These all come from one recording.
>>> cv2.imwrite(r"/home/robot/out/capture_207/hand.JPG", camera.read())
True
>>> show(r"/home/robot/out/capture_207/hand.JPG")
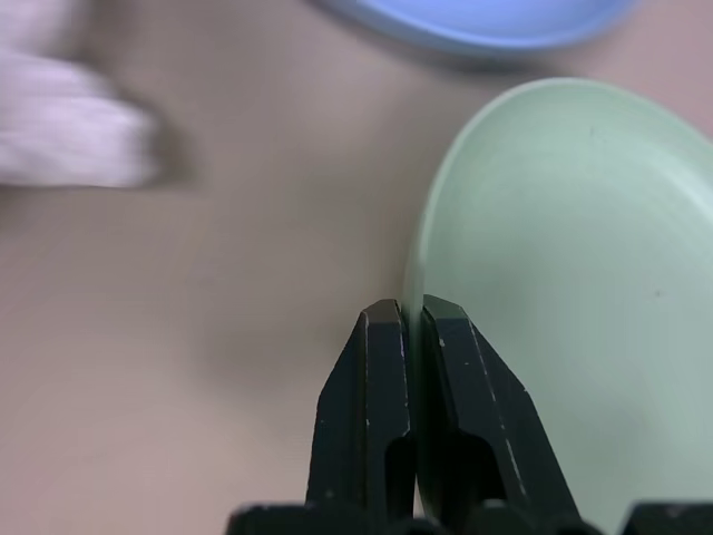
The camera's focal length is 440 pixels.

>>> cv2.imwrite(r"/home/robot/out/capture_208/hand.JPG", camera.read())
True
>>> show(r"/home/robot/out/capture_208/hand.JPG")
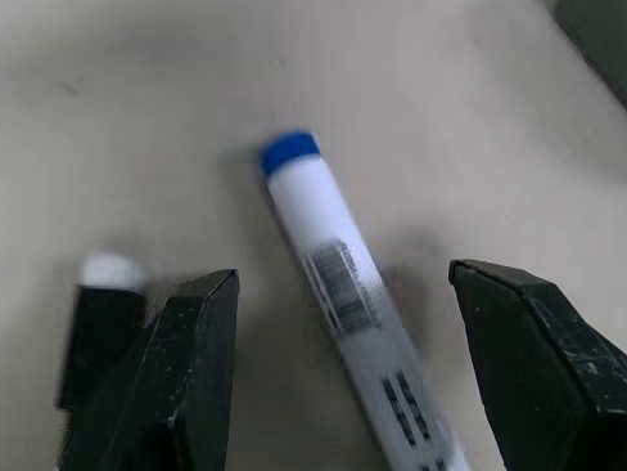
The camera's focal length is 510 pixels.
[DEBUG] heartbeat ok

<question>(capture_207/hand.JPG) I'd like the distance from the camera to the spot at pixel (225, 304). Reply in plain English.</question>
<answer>From the lens, the spot at pixel (225, 304) is about 126mm away.</answer>
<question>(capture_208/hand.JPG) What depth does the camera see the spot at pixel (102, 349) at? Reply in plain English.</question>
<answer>The camera sees the spot at pixel (102, 349) at a depth of 95mm.</answer>
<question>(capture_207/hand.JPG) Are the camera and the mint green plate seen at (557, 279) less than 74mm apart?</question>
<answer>No.</answer>
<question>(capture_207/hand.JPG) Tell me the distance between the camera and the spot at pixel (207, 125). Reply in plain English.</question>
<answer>As far as I can tell, the spot at pixel (207, 125) is 136mm from the camera.</answer>
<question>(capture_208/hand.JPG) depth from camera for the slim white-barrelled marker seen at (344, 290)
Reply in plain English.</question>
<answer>The camera's distance to the slim white-barrelled marker seen at (344, 290) comes out to 102mm.</answer>
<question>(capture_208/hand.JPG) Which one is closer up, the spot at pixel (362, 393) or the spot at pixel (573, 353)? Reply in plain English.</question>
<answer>Looking at the spot at pixel (362, 393) and the spot at pixel (573, 353), what sits nearer the lens is the spot at pixel (573, 353).</answer>
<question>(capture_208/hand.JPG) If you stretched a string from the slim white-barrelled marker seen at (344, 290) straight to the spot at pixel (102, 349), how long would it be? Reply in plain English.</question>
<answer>Taking depth into account, the slim white-barrelled marker seen at (344, 290) and the spot at pixel (102, 349) are 48mm apart.</answer>
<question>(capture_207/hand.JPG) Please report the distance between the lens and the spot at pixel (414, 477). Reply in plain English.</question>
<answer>The spot at pixel (414, 477) lies at roughly 69mm from the camera.</answer>
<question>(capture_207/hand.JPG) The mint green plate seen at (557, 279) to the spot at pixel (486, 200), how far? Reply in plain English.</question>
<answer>Going straight from the mint green plate seen at (557, 279) to the spot at pixel (486, 200) covers 36mm.</answer>
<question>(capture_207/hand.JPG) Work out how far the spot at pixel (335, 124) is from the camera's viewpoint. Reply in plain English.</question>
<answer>From where the picture was taken, the spot at pixel (335, 124) is about 150mm away.</answer>
